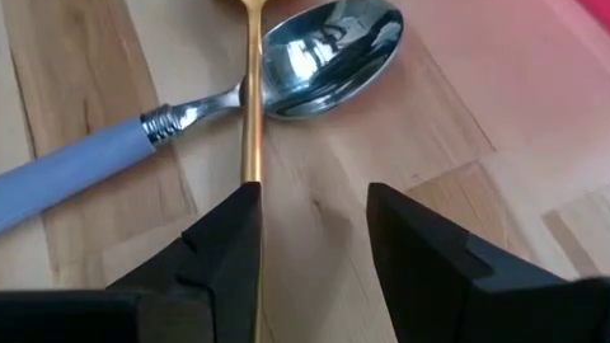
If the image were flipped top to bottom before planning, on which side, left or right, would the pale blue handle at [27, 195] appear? left
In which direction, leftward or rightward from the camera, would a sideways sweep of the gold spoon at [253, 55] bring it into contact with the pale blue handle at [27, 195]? leftward
